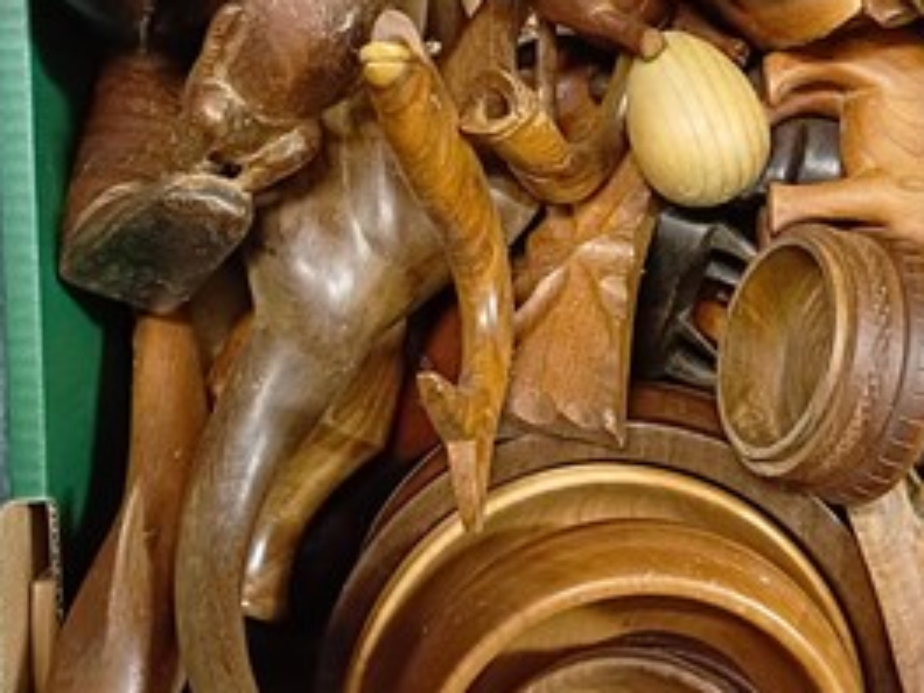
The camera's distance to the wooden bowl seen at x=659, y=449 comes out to 0.896 m.
